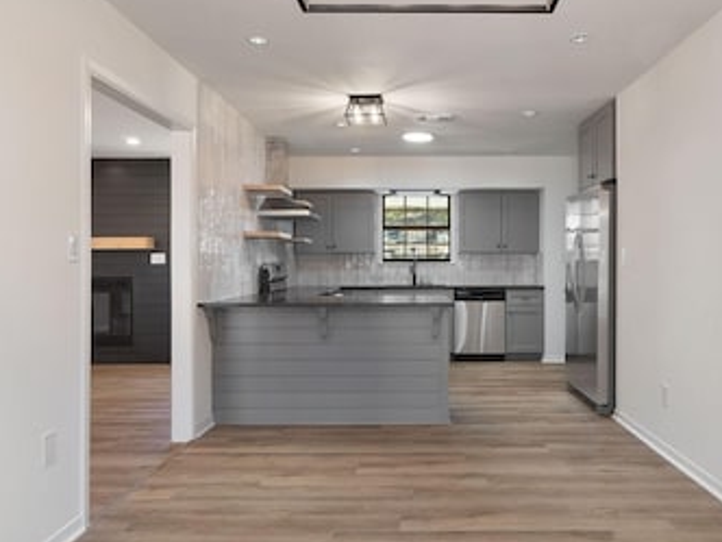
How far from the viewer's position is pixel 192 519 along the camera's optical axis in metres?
3.15

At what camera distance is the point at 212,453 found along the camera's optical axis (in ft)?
13.8

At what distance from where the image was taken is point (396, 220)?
8274 millimetres

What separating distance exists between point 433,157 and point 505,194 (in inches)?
41.1

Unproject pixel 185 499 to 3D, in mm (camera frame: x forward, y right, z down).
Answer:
(3406, -902, 1197)

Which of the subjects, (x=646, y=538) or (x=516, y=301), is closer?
(x=646, y=538)

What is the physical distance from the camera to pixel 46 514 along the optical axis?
2.79 meters

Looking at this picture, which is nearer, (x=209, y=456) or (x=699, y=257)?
(x=699, y=257)

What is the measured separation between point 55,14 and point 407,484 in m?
2.88

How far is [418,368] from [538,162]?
395 cm

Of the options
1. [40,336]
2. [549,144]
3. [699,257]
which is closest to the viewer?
[40,336]

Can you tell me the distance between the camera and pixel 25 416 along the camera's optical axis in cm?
264

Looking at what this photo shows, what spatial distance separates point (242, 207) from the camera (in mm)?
5771

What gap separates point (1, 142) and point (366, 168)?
5.66 metres

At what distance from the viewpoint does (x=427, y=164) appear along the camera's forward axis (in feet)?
25.6

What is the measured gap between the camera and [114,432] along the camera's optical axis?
480cm

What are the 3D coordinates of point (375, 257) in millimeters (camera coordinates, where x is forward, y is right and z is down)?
(8229, 217, -173)

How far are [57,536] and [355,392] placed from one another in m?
2.46

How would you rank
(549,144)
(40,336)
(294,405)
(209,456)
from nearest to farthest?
(40,336)
(209,456)
(294,405)
(549,144)

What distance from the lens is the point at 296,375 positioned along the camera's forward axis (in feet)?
16.3

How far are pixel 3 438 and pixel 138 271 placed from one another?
5862mm

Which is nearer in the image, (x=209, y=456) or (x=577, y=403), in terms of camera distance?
(x=209, y=456)

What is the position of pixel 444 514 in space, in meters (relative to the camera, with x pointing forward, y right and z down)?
(3.08, 0.42, 1.20)
